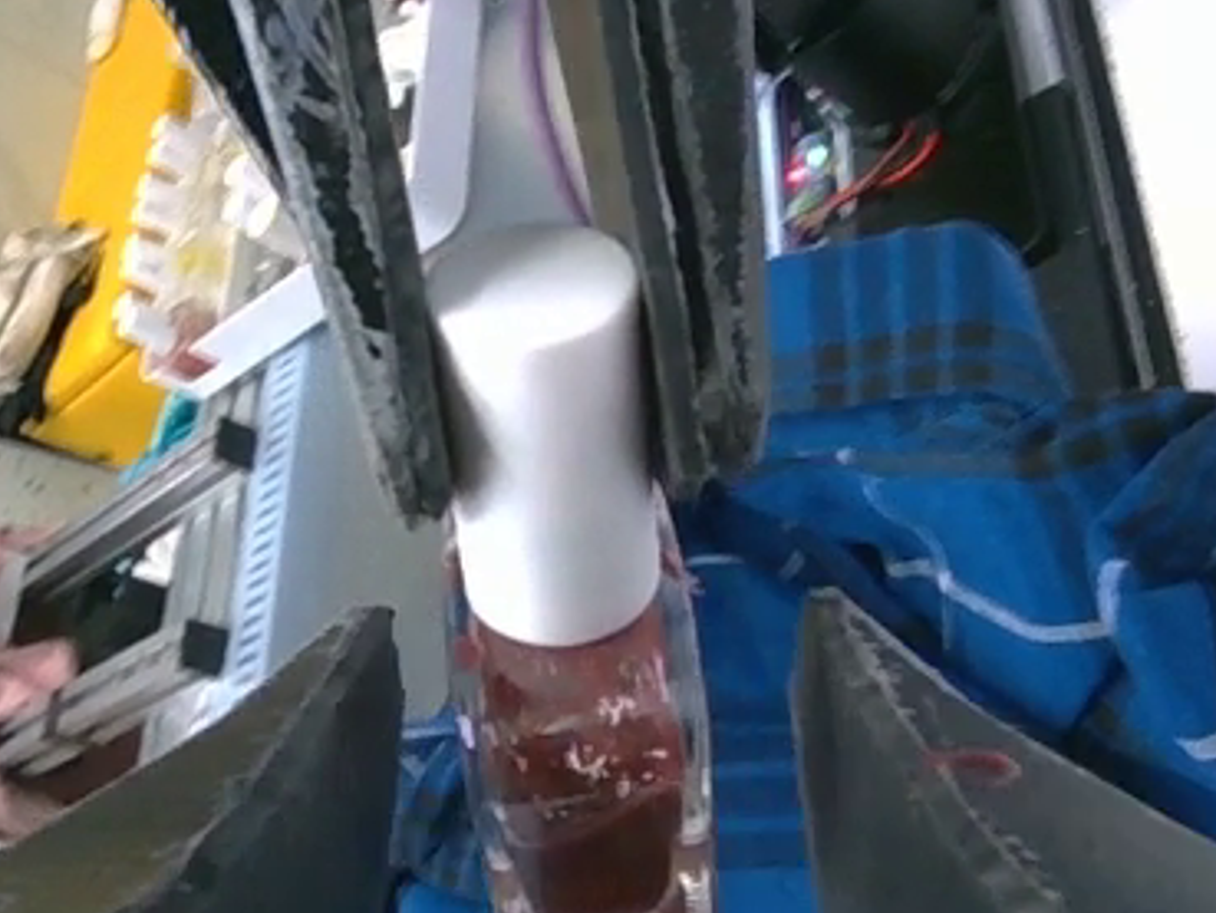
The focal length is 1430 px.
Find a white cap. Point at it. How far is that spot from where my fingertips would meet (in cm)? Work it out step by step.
Where the fingertips would meet: at (602, 621), depth ≈ 14.9 cm
White cap: at (528, 288), depth ≈ 9.7 cm
Forward = object depth - fingertip depth = 9.7 - 14.9 = -5.2 cm
Right of the fingertips ≈ -0.5 cm
Down from the fingertips ≈ -2.9 cm
Distance = sqrt(forward^2 + right^2 + down^2) = sqrt((-5.2)^2 + (-0.5)^2 + (-2.9)^2) = 6.0 cm
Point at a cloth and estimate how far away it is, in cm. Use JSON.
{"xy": [1181, 588], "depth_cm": 23.4}
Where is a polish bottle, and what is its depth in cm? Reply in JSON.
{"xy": [568, 588], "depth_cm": 10.8}
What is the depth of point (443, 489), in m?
0.103
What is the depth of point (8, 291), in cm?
247.4
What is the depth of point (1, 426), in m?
2.551
